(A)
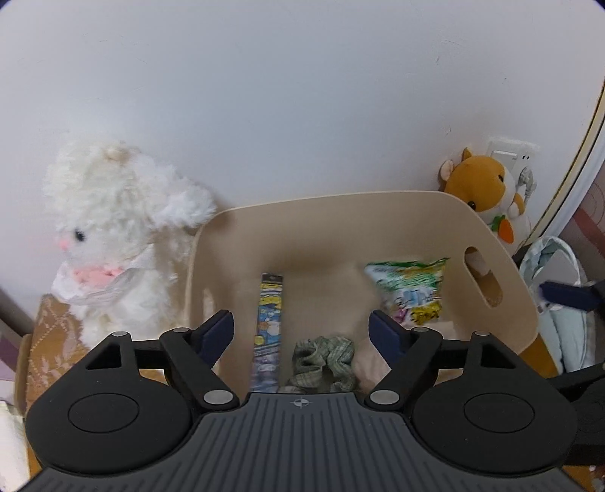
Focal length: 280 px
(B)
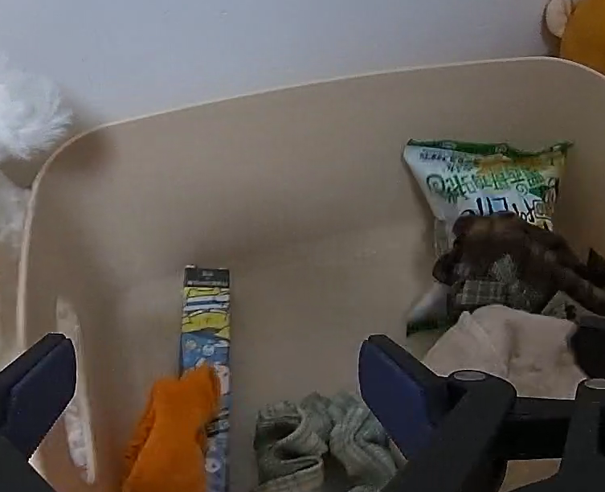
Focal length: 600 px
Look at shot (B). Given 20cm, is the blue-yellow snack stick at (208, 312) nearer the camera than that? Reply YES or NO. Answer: NO
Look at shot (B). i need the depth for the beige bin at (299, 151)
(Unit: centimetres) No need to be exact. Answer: 29cm
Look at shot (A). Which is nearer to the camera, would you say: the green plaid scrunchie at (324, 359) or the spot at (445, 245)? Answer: the green plaid scrunchie at (324, 359)
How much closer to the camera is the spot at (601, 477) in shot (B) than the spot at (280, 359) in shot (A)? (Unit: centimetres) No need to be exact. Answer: 21cm
